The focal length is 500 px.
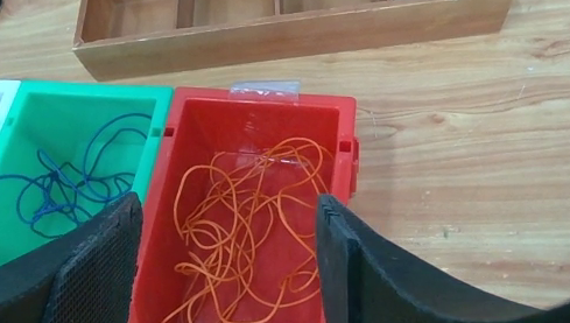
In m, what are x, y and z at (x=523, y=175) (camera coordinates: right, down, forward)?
(0.164, 0.009, 0.358)

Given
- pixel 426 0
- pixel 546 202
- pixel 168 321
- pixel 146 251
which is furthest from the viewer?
pixel 426 0

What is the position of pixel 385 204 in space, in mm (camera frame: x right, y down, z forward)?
(70, 30, 362)

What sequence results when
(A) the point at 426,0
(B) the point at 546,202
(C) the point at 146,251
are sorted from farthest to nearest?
(A) the point at 426,0 → (B) the point at 546,202 → (C) the point at 146,251

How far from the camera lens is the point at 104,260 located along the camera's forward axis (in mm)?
106

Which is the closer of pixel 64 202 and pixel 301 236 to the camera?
pixel 301 236

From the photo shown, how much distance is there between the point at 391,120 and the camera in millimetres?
389

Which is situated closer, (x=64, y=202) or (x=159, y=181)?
(x=159, y=181)

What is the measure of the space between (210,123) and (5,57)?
0.27 m

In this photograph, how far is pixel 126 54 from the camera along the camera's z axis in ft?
1.33

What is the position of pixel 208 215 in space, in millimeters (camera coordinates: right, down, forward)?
(-54, 37, 346)

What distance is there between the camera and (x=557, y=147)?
36.3 centimetres

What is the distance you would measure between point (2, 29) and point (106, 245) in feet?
1.56

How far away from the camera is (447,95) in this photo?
15.40 inches

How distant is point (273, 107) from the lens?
32.1 centimetres

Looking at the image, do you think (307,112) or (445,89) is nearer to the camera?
(307,112)

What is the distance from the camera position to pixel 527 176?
358 millimetres

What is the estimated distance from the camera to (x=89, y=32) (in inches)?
16.41

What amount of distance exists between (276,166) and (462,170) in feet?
0.43

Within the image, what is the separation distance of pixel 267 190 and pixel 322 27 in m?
0.13

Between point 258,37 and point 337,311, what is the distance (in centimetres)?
31.4

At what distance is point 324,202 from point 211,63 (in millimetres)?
308

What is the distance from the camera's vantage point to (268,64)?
0.42 m
